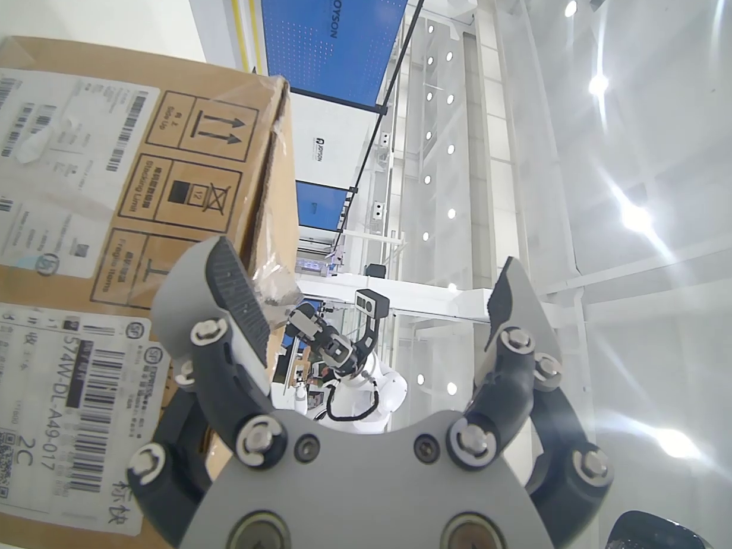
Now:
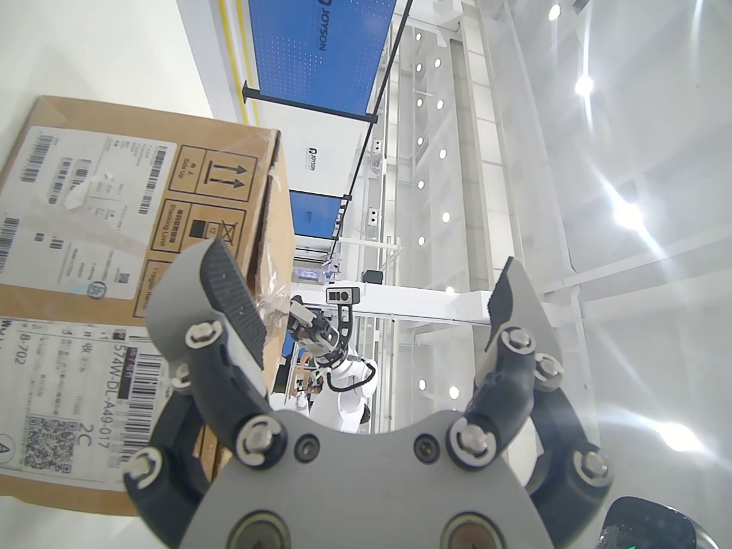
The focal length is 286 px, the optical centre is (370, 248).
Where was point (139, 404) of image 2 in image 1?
[93, 416]
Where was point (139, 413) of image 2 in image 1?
[92, 427]
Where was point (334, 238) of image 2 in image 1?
[339, 230]
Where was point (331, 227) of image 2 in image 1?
[335, 220]
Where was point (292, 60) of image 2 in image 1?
[301, 46]
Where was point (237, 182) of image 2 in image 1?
[233, 138]
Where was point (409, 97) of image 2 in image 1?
[419, 91]
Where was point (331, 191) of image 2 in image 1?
[337, 182]
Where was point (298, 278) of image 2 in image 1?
[301, 270]
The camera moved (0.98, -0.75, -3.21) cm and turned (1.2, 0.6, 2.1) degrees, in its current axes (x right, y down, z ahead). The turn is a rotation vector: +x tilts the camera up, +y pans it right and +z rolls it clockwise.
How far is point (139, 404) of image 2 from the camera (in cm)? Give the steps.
Same point in image 1: (93, 416)
Lens distortion: too large to triangulate
Estimated depth ≈ 11.4 cm
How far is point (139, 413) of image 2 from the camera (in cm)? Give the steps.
Same point in image 1: (92, 427)
Lens distortion: too large to triangulate
Estimated depth ≈ 11.3 cm
